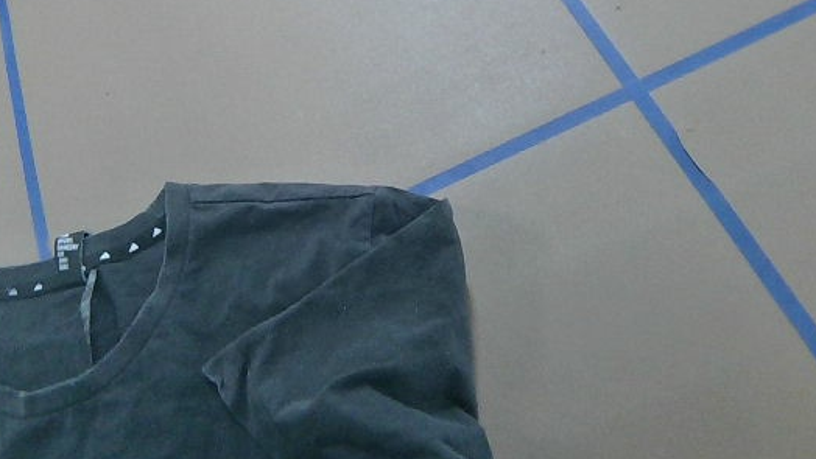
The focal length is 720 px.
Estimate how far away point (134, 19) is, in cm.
57.5
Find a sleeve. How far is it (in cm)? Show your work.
Location: (351, 383)
Endpoints: (253, 435), (472, 364)
Span in the image = √((472 − 253)² + (435 − 364)²) = 230 px
Actual span ≈ 13.0 cm
Distance = focal length × actual span ÷ span in the image = 720 × 13.0 ÷ 230 = 40.7 cm
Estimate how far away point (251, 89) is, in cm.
51.3
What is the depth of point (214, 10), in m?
0.555
